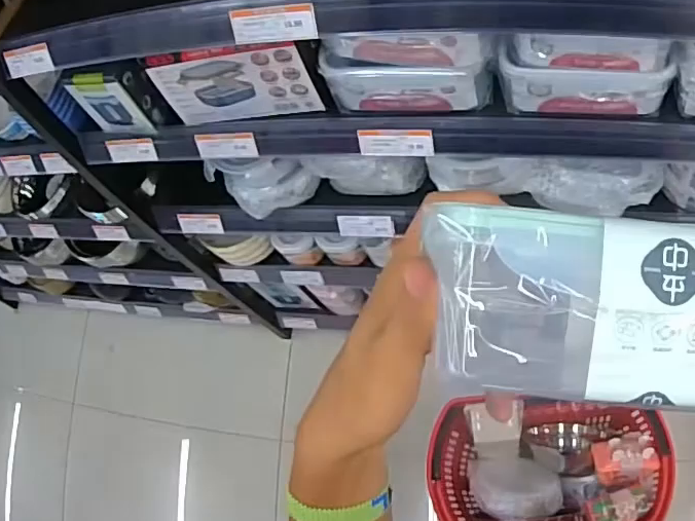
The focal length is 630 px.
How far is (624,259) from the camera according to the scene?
19.6 cm

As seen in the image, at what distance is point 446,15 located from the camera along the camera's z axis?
57.3cm

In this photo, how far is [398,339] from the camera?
0.271 metres

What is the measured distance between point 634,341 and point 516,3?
42.6 centimetres

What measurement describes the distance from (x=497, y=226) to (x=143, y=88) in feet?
2.401

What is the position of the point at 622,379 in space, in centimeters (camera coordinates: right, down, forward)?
(9.5, 4.3, 20.5)

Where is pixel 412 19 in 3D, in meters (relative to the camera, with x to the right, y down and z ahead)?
(0.052, -0.234, 0.589)

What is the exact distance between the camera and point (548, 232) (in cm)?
20.7

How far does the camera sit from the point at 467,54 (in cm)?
64.3

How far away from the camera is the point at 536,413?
1.245 meters

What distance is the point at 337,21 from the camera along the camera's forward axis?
23.63 inches

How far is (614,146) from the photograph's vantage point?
2.455 feet

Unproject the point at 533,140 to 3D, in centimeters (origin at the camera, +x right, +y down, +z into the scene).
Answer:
(22.7, -15.0, 74.9)

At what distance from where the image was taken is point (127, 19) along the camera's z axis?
689 millimetres
